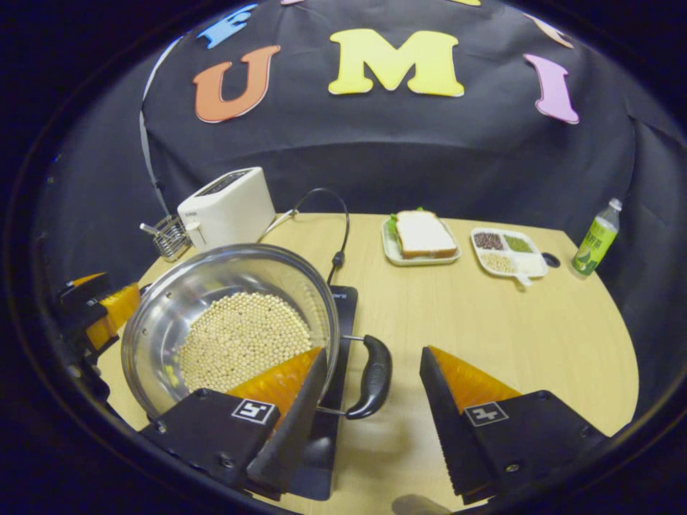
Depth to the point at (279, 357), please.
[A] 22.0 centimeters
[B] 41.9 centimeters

[A]

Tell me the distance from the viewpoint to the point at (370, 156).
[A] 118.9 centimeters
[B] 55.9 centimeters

[B]

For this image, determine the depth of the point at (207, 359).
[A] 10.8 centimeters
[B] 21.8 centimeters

[B]

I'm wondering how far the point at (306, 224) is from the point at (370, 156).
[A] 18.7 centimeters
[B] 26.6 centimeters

[B]

